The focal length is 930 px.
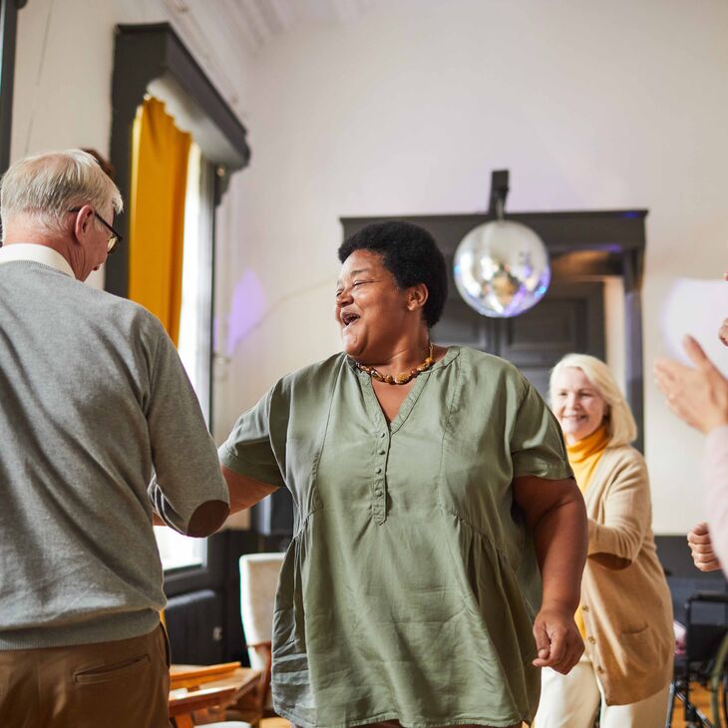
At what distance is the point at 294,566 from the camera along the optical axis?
1687mm

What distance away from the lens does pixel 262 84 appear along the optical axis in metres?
6.65

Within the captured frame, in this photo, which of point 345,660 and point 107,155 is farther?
point 107,155

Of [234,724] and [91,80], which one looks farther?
[91,80]

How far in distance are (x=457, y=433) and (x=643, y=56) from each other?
214 inches

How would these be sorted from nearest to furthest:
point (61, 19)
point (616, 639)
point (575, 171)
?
point (616, 639), point (61, 19), point (575, 171)

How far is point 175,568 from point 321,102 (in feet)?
11.1

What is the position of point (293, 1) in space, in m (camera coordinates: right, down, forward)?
(-0.48, -2.47, 6.35)

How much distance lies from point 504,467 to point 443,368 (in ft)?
0.73

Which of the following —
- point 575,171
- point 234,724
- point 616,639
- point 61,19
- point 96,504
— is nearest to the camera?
point 96,504

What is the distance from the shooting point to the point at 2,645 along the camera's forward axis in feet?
4.19

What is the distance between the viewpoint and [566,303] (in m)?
6.09

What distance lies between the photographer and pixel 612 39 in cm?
635

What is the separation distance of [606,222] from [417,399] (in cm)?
440

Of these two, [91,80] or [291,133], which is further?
[291,133]

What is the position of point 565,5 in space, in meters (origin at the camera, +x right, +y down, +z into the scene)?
(1.39, -2.47, 6.42)

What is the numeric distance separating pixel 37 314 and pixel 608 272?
16.8 ft

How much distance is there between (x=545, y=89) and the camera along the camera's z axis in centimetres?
636

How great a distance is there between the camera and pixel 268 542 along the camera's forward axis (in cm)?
606

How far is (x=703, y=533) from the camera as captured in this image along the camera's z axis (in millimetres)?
1877

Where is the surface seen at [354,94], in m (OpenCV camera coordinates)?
(-0.07, -1.89, 6.54)

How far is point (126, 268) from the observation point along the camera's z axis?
4.15 meters

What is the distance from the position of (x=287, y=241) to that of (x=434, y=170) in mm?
1124
